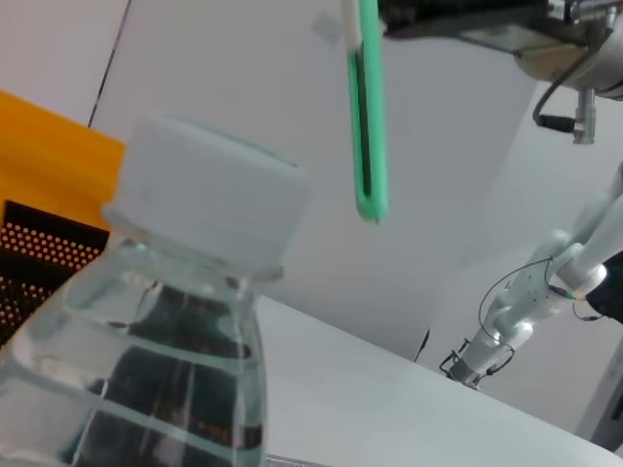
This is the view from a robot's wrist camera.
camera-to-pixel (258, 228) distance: 128 mm.
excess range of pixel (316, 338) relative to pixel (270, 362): 110 mm.
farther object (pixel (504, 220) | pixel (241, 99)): Pixel (504, 220).
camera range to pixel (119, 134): 845 mm.
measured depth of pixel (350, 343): 742 mm.
